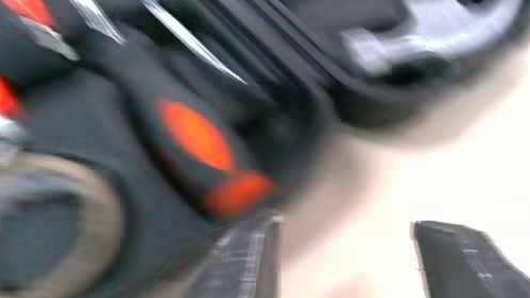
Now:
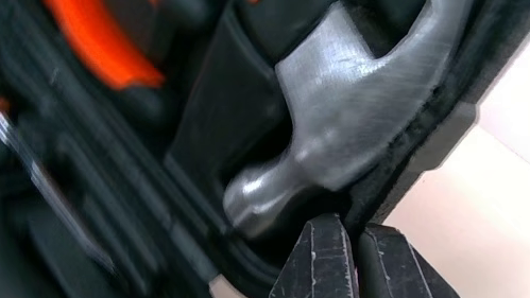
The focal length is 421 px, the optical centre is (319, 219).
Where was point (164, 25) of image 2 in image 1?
out of view
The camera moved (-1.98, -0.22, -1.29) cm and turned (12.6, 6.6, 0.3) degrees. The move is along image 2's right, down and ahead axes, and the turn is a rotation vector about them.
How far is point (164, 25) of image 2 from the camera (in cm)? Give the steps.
Match in image 1: out of view, so can't triangulate
Depth: about 12.3 cm
